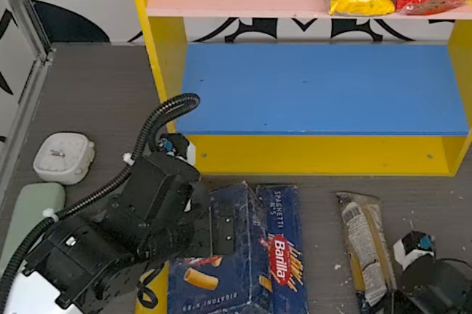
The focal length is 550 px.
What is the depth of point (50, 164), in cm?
100.2
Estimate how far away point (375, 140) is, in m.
1.06
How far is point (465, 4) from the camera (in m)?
0.69
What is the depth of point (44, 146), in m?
1.02
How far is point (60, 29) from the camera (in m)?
1.24
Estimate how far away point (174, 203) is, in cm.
55.3
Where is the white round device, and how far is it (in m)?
(61, 157), 1.001 m
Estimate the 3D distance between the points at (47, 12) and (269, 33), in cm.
48.8
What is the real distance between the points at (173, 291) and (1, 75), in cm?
61.6
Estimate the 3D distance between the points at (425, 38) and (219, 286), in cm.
74.2
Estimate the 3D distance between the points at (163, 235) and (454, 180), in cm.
61.2
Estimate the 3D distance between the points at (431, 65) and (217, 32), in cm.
49.1
